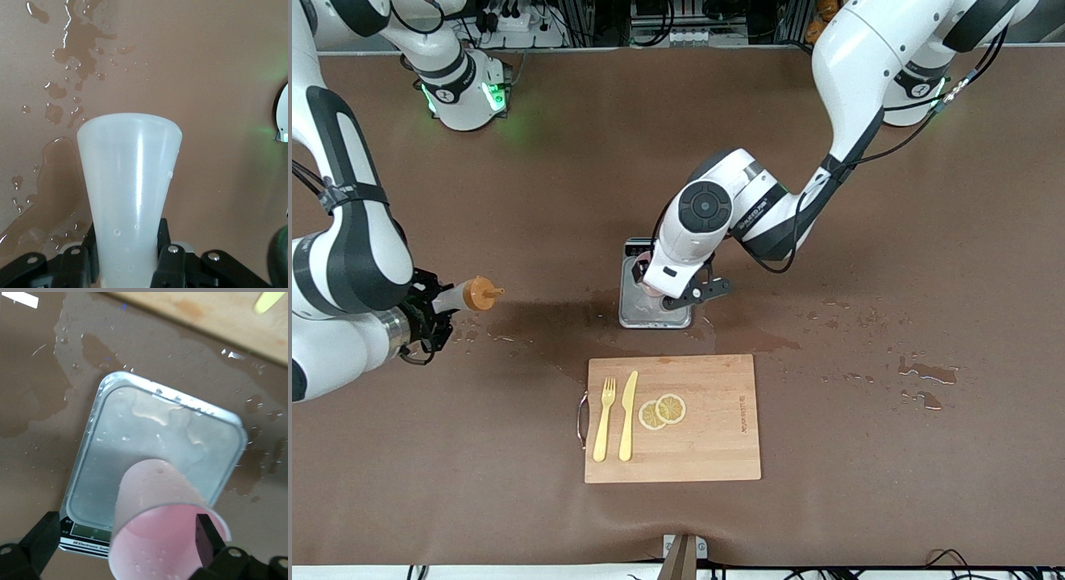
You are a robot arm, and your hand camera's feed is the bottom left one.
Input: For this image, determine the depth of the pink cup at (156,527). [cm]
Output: About 20.2 centimeters
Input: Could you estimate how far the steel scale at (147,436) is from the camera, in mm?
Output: About 204 millimeters
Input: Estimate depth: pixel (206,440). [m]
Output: About 0.212 meters
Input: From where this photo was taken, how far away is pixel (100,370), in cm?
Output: About 22.0 centimeters
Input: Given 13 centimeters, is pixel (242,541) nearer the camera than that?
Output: No
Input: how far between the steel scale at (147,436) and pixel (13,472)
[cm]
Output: About 14.9 centimeters
